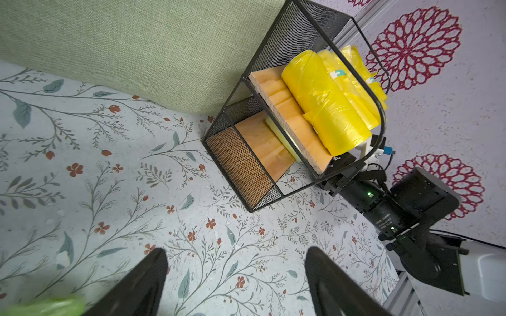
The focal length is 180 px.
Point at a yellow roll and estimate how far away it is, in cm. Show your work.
Pixel: (340, 126)
Edge pixels: (293, 58), (353, 147)
Size in pixels = √((353 − 293)² + (147 − 58)²) = 107 px
Physical size ≈ 13.0 cm
Distance = focal length × physical size / size in pixels = 180 × 13.0 / 107 = 21.9 cm
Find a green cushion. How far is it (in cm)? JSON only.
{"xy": [171, 52], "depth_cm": 21.7}
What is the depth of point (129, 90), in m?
0.263
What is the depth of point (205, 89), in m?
0.278
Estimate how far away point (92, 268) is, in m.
0.197
